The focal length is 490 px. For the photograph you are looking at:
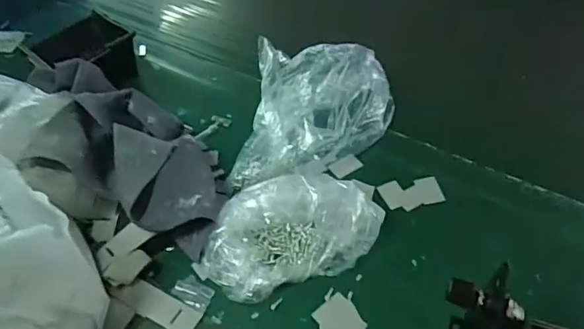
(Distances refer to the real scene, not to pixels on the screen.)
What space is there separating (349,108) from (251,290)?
215mm

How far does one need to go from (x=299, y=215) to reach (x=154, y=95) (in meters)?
0.295

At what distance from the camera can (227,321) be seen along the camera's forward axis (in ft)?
1.399

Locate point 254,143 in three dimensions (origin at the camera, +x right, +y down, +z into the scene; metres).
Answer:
(-0.043, -0.023, 0.554)

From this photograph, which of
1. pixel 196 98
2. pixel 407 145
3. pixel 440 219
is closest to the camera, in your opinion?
pixel 440 219

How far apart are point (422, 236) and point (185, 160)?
0.242 metres

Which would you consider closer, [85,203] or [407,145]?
[85,203]

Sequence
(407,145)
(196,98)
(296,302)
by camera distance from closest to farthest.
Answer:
(296,302)
(407,145)
(196,98)

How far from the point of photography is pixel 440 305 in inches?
16.04

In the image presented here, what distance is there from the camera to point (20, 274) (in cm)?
37.5

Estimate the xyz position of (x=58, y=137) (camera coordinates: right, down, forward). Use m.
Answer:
(-0.239, -0.027, 0.505)

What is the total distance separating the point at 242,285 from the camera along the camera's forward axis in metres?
0.432

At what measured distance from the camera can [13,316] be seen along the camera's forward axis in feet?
1.146

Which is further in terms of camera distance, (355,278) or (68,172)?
(68,172)

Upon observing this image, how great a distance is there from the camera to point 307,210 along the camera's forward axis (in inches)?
19.05

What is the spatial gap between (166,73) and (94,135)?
0.176m

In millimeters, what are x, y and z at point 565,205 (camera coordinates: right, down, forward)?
(266, 40, 481)

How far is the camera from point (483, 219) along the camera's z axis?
0.472m

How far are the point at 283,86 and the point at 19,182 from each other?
0.305 m

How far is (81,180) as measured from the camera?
0.492 metres

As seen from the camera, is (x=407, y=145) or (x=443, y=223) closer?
(x=443, y=223)

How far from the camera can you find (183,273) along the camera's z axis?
0.467 m

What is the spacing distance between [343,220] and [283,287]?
83 mm
